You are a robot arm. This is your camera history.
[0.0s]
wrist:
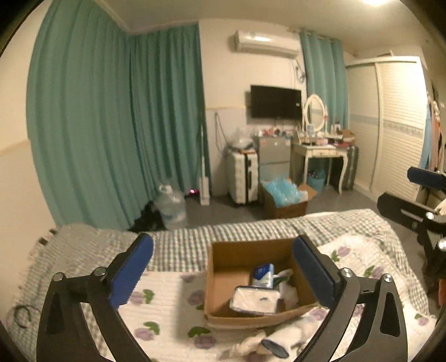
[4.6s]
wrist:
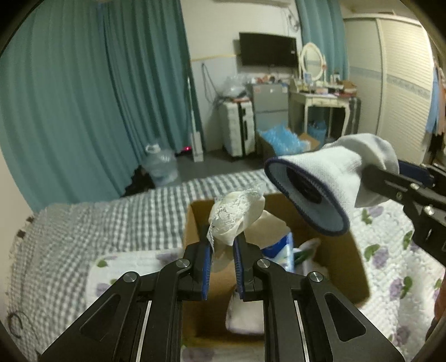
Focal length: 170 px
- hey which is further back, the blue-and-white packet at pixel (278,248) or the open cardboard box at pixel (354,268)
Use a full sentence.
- As for the blue-and-white packet at pixel (278,248) and the open cardboard box at pixel (354,268), the farther away is the blue-and-white packet.
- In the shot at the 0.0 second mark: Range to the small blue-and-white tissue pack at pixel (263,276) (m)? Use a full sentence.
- From where the picture was taken, the small blue-and-white tissue pack at pixel (263,276) is about 0.37 m away.
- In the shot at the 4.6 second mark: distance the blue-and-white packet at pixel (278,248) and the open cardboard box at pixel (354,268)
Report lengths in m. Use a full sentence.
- The distance of the blue-and-white packet at pixel (278,248) from the open cardboard box at pixel (354,268) is about 0.12 m.
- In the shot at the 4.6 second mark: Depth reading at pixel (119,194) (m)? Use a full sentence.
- The z-distance from the camera to pixel (119,194) is 1.45 m.
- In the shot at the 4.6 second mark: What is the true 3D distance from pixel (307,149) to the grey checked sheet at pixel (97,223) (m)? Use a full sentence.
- The straight-line distance between pixel (307,149) and the grey checked sheet at pixel (97,223) is 1.56 m.
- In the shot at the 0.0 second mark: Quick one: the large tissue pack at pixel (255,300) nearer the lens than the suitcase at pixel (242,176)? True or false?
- true
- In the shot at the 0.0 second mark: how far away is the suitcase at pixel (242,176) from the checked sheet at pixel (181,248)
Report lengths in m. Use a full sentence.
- The suitcase at pixel (242,176) lies at a distance from the checked sheet at pixel (181,248) of about 1.40 m.
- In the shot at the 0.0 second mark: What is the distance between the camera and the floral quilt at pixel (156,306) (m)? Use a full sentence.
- The floral quilt at pixel (156,306) has a depth from the camera of 0.33 m.
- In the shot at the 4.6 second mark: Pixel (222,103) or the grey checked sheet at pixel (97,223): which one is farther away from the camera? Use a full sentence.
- Between pixel (222,103) and the grey checked sheet at pixel (97,223), the one lying at greater depth is pixel (222,103).
